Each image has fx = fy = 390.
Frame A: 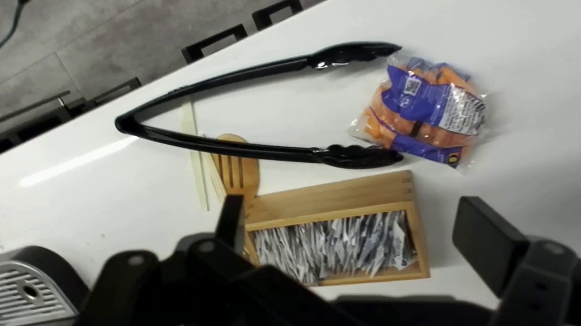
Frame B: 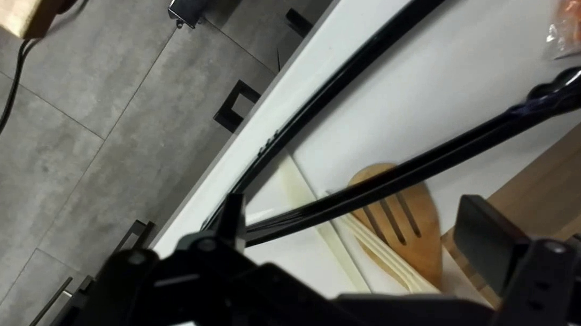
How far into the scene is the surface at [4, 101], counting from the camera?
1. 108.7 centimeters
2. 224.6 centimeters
1
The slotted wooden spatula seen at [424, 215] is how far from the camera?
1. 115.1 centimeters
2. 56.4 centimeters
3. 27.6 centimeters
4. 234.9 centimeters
3
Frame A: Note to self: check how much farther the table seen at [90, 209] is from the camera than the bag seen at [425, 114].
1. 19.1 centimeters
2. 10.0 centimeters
1
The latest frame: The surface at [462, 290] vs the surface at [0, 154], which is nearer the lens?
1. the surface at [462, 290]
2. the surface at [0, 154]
1
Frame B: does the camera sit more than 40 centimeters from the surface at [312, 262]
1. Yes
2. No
2
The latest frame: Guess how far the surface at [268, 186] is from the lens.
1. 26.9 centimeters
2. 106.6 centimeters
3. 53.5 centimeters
1
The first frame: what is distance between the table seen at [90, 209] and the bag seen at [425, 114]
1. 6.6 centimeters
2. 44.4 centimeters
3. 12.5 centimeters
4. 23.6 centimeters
2
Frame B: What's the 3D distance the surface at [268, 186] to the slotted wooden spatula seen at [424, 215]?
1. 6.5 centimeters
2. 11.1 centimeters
2
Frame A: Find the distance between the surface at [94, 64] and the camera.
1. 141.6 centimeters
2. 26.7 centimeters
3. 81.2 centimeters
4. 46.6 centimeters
1
